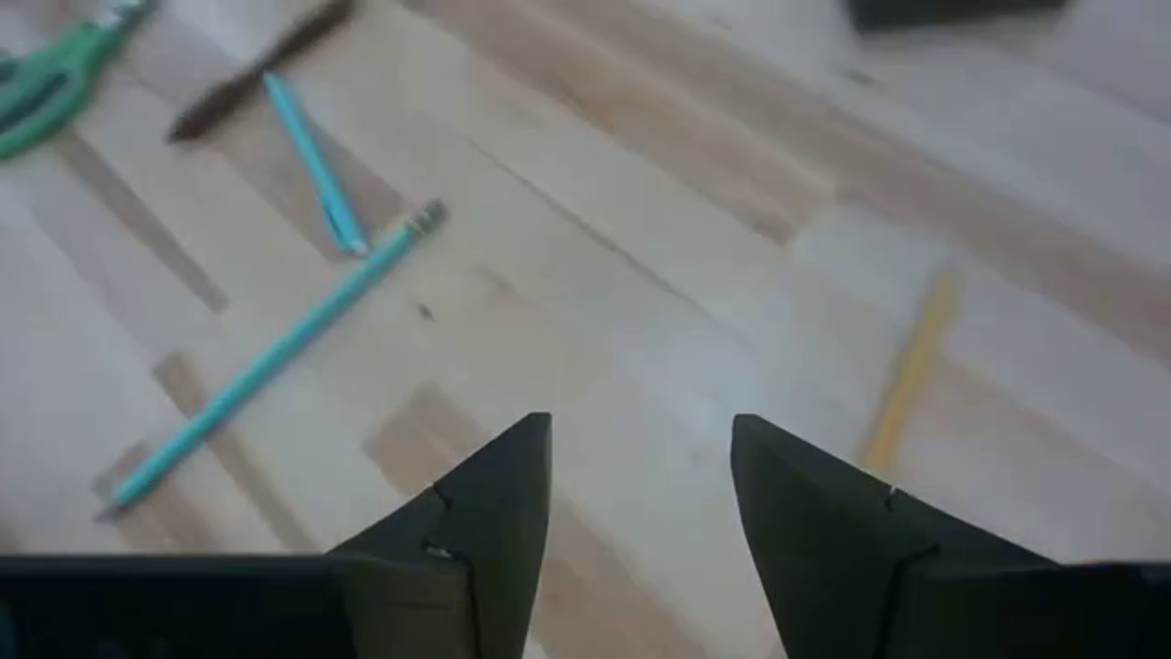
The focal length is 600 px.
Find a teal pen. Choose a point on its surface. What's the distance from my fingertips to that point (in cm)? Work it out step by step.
Where the fingertips would meet: pixel (645, 434), depth ≈ 10.9 cm
Teal pen: pixel (429, 218), depth ≈ 27.6 cm
Ahead = object depth - fingertip depth = 27.6 - 10.9 = 16.7 cm
Right of the fingertips ≈ -8.4 cm
Down from the fingertips ≈ -7.2 cm
Total distance = √(ahead² + right² + down²) = √(16.7² + (-8.4)² + (-7.2)²) = 20.0 cm
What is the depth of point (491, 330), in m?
0.251
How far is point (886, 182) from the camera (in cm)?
26.1
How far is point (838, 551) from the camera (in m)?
0.070
